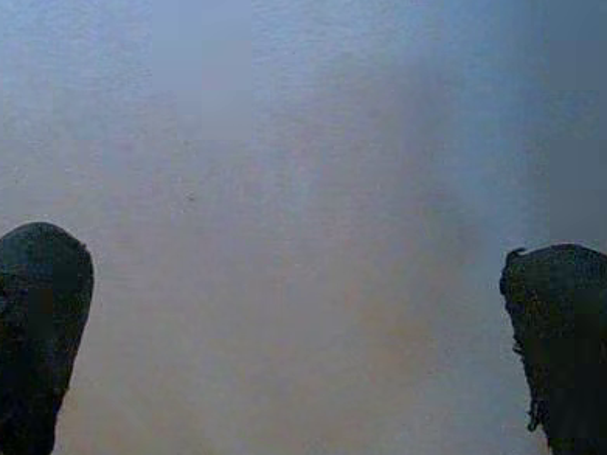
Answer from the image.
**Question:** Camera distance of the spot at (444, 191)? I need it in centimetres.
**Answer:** about 28.6 centimetres

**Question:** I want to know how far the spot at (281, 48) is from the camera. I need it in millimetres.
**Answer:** about 242 millimetres

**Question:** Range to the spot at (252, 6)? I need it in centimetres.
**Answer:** about 23.1 centimetres

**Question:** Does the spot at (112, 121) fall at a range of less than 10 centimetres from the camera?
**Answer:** no

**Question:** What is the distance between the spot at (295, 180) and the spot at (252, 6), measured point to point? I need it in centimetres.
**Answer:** about 8.6 centimetres

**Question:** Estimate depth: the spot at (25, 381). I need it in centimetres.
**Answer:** about 7.2 centimetres

